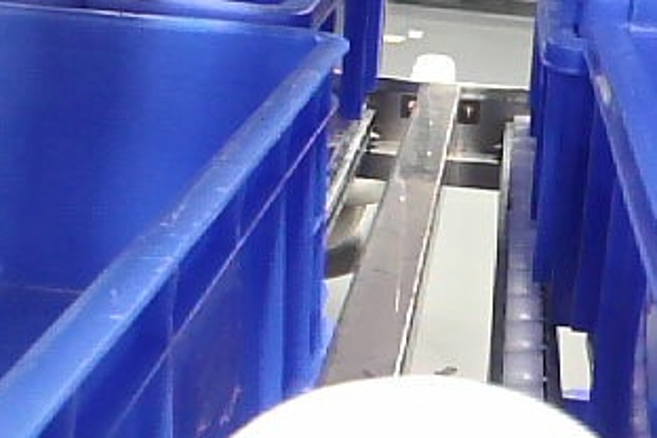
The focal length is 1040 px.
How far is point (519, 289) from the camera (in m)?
0.650
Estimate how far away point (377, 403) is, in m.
0.108
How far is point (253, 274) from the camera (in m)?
0.386
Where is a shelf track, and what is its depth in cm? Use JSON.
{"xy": [403, 272], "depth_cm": 60.8}
